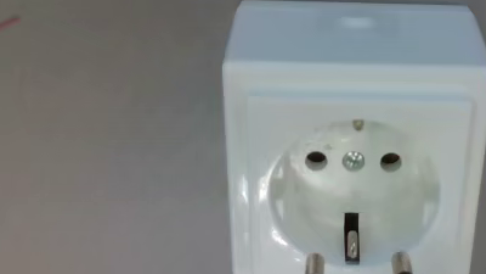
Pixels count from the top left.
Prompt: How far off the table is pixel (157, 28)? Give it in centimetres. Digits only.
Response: 0.0

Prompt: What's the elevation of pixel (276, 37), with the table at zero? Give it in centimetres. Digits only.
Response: 3.1

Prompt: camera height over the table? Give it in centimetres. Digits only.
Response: 19.9

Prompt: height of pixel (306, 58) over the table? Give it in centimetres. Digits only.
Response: 4.5

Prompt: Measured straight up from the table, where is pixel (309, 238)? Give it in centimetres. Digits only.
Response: 4.6

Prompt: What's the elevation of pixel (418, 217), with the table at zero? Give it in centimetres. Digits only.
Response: 4.6

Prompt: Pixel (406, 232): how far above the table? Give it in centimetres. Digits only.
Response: 4.7

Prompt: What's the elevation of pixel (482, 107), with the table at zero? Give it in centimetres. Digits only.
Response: 5.1

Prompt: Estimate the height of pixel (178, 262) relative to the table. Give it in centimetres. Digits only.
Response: 0.0

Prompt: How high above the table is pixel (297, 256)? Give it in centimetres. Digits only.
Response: 5.1

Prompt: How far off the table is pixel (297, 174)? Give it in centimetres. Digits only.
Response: 3.8

